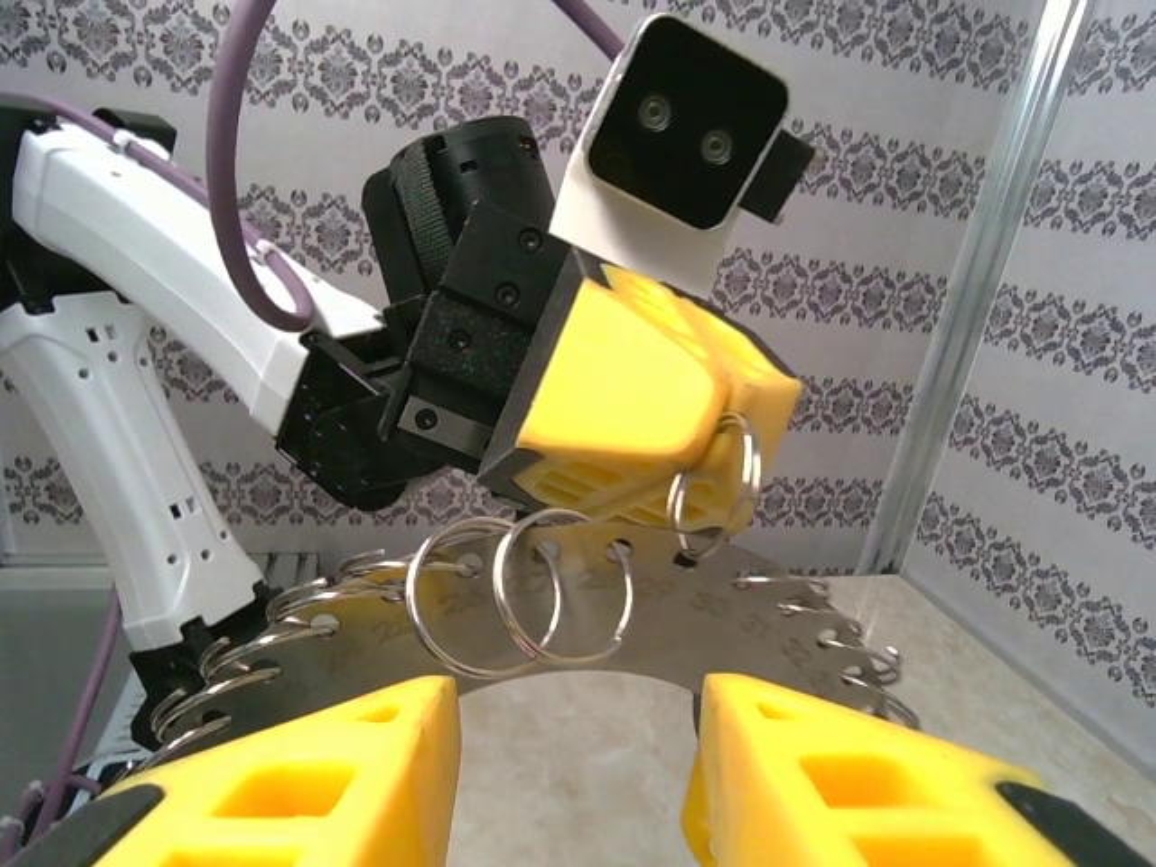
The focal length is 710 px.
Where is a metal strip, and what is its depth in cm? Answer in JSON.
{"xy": [1025, 130], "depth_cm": 77.1}
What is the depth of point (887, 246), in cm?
80.6
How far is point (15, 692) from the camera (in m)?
0.522
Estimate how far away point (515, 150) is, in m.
0.254
